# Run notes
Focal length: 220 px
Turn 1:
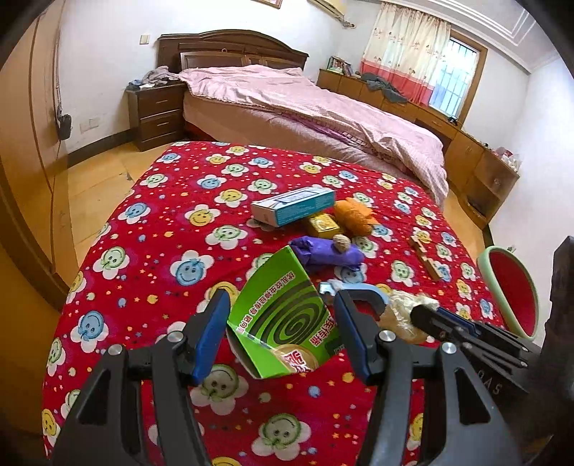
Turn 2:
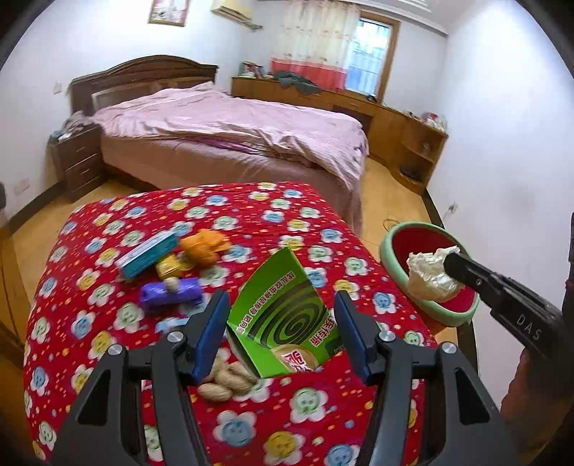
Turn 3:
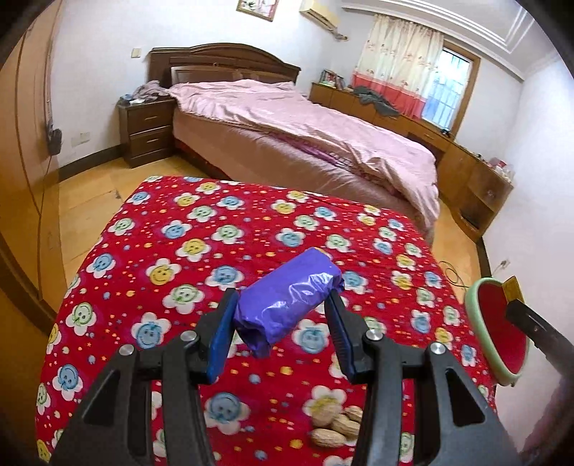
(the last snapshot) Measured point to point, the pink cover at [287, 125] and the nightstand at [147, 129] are 1.107 m apart.
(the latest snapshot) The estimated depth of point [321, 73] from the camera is 2.921 m.
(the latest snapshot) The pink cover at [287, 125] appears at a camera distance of 1.039 m.
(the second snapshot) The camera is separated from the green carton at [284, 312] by 0.113 m.
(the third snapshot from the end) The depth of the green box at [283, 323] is 0.111 m.
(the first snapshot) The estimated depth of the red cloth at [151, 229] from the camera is 0.206 m.
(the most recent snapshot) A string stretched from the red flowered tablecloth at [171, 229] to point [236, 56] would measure 2.392 m.
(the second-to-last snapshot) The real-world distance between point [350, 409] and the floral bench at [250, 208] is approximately 0.353 m.
